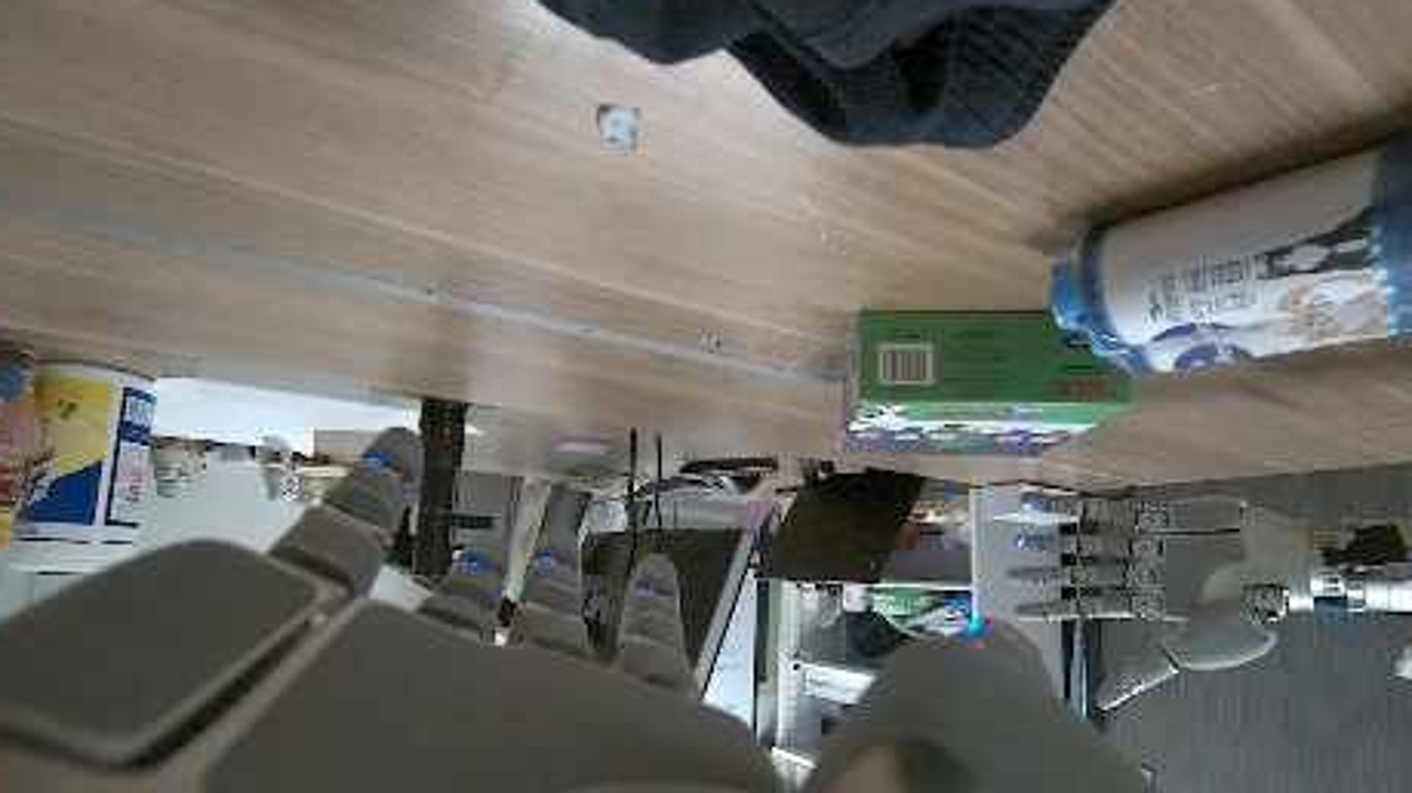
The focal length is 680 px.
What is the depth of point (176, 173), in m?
0.30
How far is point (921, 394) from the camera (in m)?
0.41
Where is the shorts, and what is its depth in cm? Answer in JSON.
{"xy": [825, 1], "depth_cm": 13.9}
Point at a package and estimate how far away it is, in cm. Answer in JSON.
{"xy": [992, 367], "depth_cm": 40.7}
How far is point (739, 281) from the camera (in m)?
0.39
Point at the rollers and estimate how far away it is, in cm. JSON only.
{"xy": [1407, 235], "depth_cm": 23.1}
